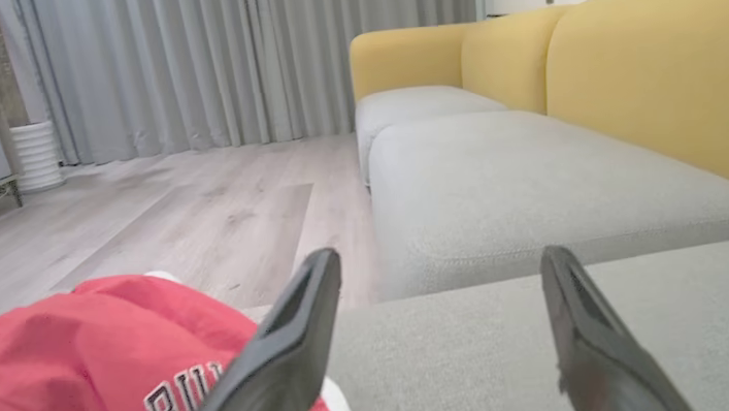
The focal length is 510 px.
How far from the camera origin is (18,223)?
2.379 metres

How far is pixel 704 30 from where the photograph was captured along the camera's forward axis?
2.735 ft

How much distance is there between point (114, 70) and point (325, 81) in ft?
4.457

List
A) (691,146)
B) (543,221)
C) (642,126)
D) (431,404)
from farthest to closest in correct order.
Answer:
(642,126) > (691,146) > (543,221) > (431,404)

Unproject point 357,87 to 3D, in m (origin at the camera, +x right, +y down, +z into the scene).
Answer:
(-0.032, -0.658, 2.875)

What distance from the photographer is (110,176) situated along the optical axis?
319.5 centimetres

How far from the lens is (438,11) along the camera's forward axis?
11.466ft

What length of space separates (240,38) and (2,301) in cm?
241.6

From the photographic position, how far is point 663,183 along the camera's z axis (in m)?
0.707

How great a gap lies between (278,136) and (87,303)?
11.562 ft

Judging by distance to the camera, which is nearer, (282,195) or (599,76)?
(599,76)

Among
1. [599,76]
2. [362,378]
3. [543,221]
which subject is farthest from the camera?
[599,76]

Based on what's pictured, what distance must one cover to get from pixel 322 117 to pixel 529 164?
2.928 meters

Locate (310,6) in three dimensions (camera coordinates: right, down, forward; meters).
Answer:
(-0.346, -1.323, 3.483)

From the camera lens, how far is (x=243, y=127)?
3680 millimetres

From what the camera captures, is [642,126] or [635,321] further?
[642,126]

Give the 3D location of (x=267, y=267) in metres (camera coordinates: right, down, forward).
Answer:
(-0.278, 0.184, 1.528)

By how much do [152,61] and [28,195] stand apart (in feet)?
3.799

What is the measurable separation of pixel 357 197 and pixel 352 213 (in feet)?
0.602

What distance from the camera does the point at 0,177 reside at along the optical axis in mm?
2561

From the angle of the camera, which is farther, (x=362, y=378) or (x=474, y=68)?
(x=474, y=68)

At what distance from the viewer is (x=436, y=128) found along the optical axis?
1.343 metres

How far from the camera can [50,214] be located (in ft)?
8.160
